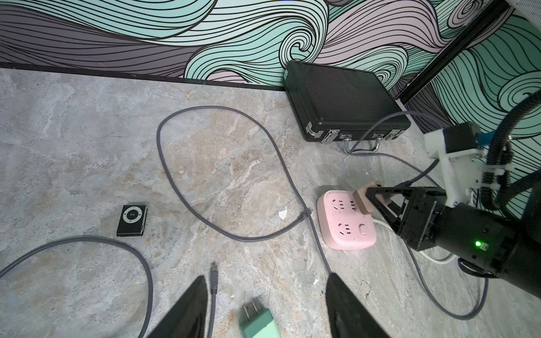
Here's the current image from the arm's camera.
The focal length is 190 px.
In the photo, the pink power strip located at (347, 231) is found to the right of the gripper.
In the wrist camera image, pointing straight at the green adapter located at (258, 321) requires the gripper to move down.
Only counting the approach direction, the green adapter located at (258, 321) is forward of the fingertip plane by 70 mm.
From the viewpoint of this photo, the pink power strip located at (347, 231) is 326 mm away.
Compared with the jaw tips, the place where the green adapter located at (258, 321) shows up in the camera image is lower.
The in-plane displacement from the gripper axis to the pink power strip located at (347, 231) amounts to 140 mm to the right and 144 mm down.
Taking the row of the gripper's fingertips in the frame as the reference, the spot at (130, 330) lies below it.
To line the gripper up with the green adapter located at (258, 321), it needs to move 10 mm to the left.
